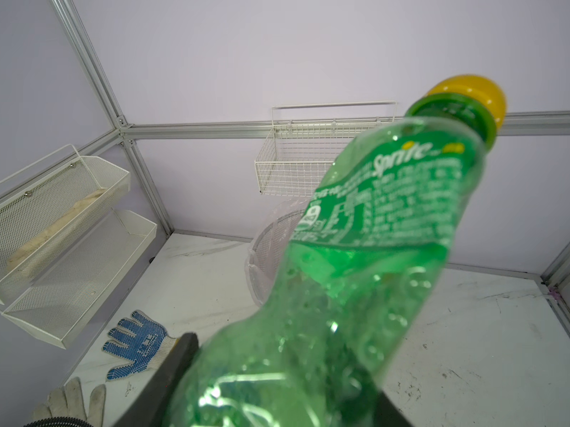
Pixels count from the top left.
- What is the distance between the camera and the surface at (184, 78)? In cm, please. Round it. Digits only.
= 57
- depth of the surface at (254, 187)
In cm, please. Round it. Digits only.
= 74
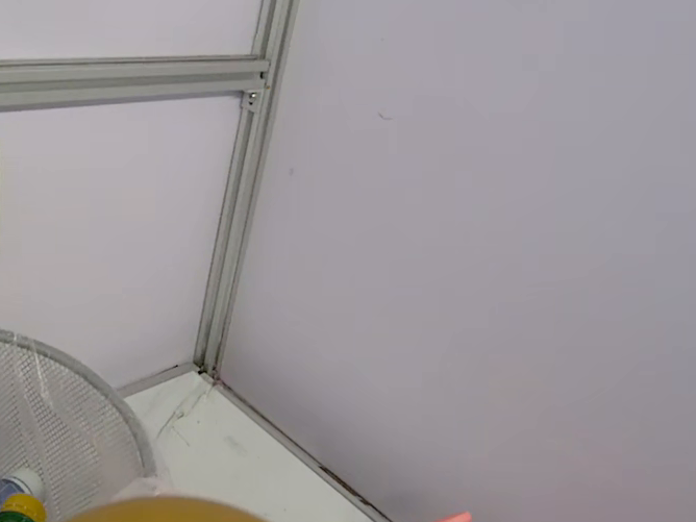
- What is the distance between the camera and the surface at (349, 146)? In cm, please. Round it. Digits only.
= 84
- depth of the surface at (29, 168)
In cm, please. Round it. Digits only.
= 65
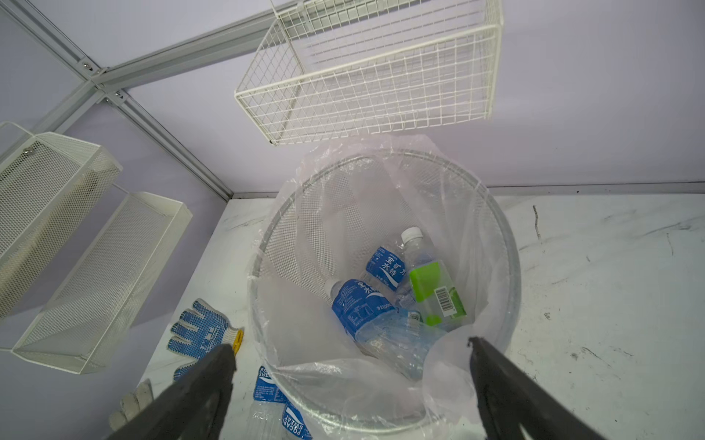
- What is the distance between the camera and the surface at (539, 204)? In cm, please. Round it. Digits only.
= 49
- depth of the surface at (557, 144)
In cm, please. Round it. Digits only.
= 44
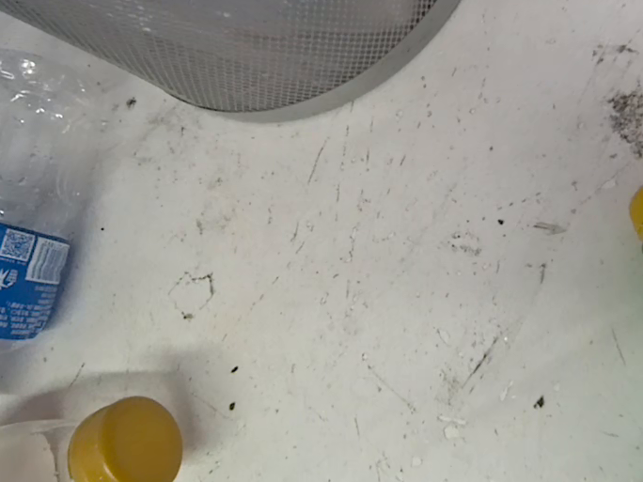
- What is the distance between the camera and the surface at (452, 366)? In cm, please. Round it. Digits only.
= 26
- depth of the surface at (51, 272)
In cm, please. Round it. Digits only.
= 34
